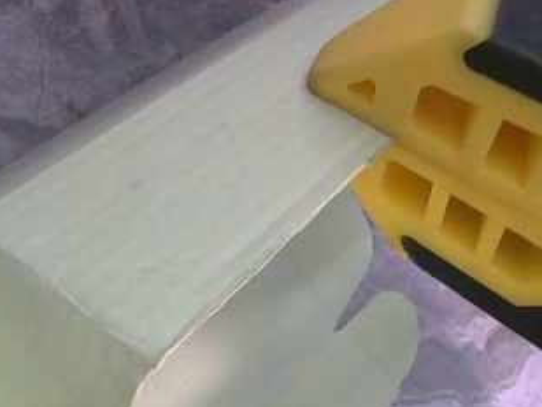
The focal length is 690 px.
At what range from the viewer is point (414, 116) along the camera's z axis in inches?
4.58

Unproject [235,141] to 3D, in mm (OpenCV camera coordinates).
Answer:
(-6, -10, 116)

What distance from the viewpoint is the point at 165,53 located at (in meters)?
0.270

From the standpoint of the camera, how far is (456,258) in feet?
0.413

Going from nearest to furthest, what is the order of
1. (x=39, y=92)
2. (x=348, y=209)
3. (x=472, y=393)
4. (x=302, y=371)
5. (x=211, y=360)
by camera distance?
(x=39, y=92), (x=211, y=360), (x=302, y=371), (x=348, y=209), (x=472, y=393)

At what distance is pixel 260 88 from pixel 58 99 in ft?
0.446

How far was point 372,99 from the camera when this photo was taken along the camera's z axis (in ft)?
0.394

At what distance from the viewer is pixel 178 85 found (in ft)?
0.410

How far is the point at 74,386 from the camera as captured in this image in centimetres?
9.4

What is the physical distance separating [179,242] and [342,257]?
0.224 m

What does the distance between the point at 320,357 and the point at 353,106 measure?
0.200 meters

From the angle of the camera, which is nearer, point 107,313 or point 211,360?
point 107,313

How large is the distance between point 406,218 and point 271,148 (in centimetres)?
3.1

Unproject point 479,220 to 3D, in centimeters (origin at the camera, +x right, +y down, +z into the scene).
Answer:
(3.7, 0.3, 12.3)

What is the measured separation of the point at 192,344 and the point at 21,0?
0.452ft

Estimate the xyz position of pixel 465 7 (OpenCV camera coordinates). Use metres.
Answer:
(0.030, -0.030, 0.107)

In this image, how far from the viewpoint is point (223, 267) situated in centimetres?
9.7

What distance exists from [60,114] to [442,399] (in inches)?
9.35

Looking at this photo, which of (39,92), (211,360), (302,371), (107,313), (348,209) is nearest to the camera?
(107,313)

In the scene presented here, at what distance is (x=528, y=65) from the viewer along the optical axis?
98mm

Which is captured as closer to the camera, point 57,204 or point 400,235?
point 57,204

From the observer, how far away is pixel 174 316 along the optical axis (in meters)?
0.090

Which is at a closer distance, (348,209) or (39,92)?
(39,92)
